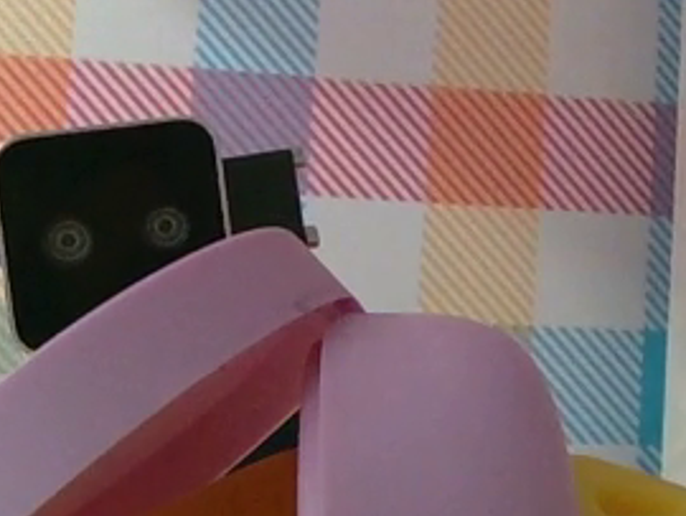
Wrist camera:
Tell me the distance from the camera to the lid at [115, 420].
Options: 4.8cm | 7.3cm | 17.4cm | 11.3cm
7.3cm
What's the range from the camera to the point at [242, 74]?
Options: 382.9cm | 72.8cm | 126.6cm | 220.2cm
72.8cm
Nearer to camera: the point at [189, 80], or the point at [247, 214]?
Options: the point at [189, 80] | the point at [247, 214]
the point at [247, 214]
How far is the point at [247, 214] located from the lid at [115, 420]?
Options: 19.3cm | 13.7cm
13.7cm
